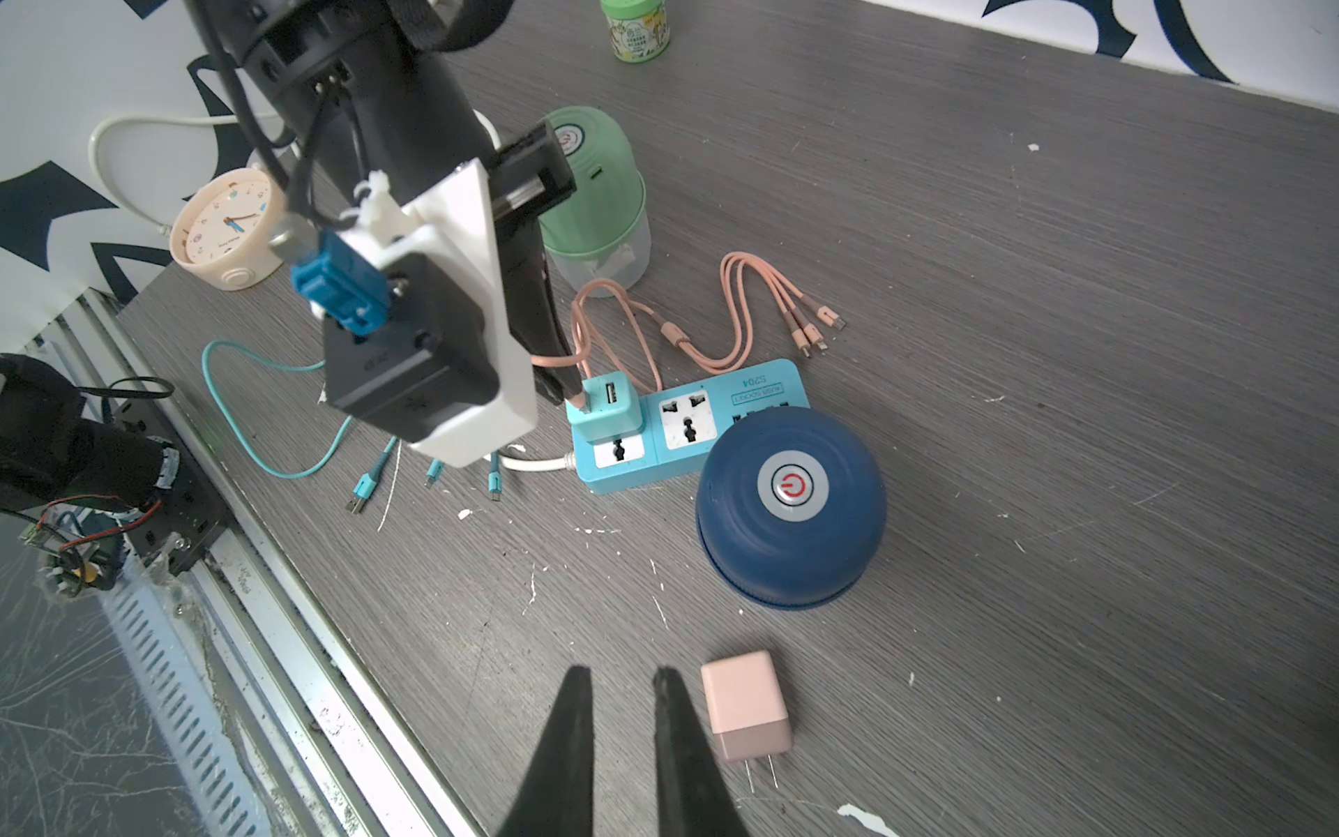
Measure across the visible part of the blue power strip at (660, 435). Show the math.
True span ≈ 15.6 cm
Edges: (576, 458), (806, 396)
Apparent span = √((806 - 576)² + (458 - 396)²) = 238 px
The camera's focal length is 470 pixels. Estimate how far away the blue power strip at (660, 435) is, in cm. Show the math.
Distance = focal length · true span / apparent span = 470 · 15.6 / 238 = 30.8 cm
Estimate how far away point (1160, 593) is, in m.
0.25
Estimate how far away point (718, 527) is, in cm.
20.7
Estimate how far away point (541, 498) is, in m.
0.35
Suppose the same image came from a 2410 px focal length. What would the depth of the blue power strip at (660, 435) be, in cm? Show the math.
Distance = focal length · true span / apparent span = 2410 · 15.6 / 238 = 158.0 cm
